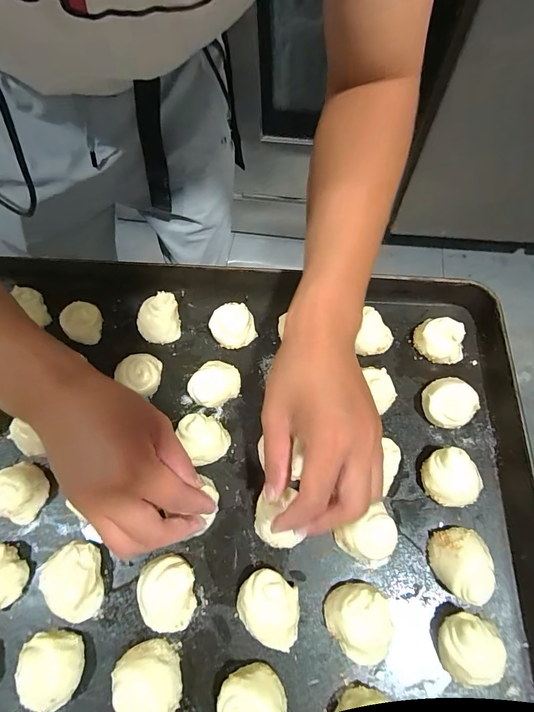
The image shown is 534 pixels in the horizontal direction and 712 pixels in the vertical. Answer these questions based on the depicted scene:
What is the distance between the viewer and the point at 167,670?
9.86 inches

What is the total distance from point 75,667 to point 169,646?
0.065 meters

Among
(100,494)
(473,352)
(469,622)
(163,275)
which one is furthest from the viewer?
(163,275)

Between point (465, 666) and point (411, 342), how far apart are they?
0.820 ft

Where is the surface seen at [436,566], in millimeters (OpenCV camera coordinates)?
(128, 158, 277)

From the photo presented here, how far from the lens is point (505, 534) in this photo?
0.948 feet

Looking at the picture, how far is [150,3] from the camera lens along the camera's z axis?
0.228 meters

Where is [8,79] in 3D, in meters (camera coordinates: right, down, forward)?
(-0.286, -0.306, 0.406)

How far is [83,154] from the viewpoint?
1.564ft

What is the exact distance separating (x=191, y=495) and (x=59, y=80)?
1.122 ft

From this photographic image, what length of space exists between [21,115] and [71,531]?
1.570 feet

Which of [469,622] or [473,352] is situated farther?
[473,352]

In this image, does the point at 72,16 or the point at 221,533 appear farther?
the point at 221,533

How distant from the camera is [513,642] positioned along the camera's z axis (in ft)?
0.861

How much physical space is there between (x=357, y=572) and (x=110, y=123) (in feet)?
1.796

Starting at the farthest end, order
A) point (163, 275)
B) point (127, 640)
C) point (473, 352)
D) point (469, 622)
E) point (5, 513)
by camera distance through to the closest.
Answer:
point (163, 275) > point (473, 352) > point (5, 513) > point (127, 640) > point (469, 622)

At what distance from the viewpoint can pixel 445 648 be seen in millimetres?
250

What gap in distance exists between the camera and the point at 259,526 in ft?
0.949

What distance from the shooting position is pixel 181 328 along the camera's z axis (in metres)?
0.384

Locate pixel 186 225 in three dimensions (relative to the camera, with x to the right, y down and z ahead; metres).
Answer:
(-0.135, -0.219, 0.620)

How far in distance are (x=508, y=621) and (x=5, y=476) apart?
1.329 ft

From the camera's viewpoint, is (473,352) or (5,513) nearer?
(5,513)

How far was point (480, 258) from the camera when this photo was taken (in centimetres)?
146.1
